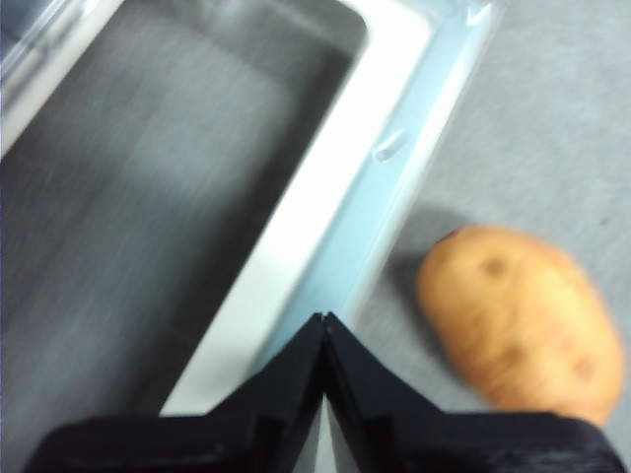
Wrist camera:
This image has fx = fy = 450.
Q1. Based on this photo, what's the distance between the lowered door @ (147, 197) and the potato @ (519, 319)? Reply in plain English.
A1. The distance is about 161 mm.

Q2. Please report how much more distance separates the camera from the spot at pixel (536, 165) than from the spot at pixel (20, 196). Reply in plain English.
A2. 51 mm.

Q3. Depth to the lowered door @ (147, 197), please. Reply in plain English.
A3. About 194 mm from the camera.

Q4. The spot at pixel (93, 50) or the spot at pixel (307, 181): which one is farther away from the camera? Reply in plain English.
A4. It would be the spot at pixel (93, 50).

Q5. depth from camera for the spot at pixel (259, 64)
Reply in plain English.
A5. I'd say 214 mm.

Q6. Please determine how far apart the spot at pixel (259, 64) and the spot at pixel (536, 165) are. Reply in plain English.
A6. Looks like 151 mm.

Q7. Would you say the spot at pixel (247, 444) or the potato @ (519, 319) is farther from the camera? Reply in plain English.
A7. It's the potato @ (519, 319).

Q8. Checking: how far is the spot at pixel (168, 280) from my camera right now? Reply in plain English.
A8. Somewhere near 190 mm.

